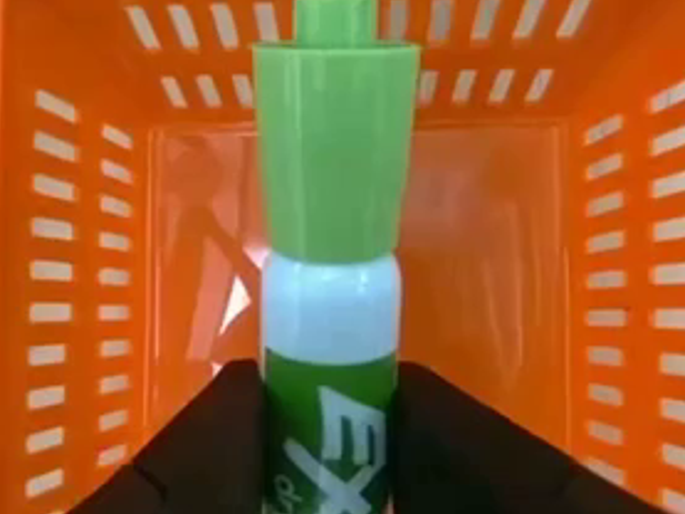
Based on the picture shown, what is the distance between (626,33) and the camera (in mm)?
136

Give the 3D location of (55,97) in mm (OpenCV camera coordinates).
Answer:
(-48, -27, 129)

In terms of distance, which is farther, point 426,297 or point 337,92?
point 426,297

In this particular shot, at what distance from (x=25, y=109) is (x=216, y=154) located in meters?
0.052

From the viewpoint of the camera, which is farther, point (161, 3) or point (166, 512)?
point (161, 3)

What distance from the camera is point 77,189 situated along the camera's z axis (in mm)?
138

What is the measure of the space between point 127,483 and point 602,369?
0.344ft

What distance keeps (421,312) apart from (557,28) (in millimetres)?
61

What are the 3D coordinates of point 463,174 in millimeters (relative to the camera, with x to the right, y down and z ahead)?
(24, -17, 167)

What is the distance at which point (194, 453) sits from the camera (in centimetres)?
7.6

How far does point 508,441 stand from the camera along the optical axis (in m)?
0.082

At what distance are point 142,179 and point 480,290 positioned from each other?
0.240ft

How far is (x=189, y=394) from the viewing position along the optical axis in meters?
0.165

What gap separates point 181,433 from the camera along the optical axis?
0.265 ft

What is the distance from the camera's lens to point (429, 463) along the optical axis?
87mm

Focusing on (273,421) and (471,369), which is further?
(471,369)

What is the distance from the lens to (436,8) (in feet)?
0.420
